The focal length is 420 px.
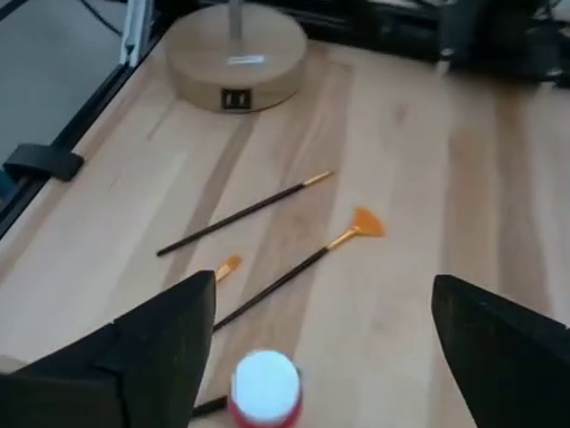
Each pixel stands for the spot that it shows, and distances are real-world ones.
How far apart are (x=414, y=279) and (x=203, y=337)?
241 mm

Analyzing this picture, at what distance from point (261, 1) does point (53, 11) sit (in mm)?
2087

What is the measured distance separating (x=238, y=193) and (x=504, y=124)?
0.883 feet

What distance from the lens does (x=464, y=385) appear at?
9.1 centimetres

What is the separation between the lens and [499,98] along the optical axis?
1.418 feet

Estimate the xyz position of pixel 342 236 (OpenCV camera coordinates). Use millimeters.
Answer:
(44, 17, 323)

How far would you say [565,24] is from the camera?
0.470 meters

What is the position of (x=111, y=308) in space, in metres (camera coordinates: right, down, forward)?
(-0.118, 0.064, 0.284)

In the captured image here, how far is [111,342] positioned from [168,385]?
15mm

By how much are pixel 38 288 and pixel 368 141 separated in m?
0.291

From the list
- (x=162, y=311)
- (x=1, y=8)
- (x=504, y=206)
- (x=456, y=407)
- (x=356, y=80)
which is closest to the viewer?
(x=162, y=311)

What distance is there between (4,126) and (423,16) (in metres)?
1.665

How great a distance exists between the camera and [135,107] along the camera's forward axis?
402 millimetres

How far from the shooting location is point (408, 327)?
28.4 cm

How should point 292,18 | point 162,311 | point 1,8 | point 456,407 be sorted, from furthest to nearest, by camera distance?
point 1,8 → point 292,18 → point 456,407 → point 162,311

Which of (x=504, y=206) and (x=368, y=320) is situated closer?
(x=368, y=320)

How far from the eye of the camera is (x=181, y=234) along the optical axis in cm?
32.1

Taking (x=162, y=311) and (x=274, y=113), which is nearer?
(x=162, y=311)

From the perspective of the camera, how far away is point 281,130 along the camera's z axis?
1.282 ft

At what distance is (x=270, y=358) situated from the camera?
0.172 m

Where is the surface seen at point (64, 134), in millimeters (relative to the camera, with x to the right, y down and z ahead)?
(-197, -71, 376)

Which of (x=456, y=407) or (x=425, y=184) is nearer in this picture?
(x=456, y=407)

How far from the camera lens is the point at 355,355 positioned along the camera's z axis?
0.271 meters
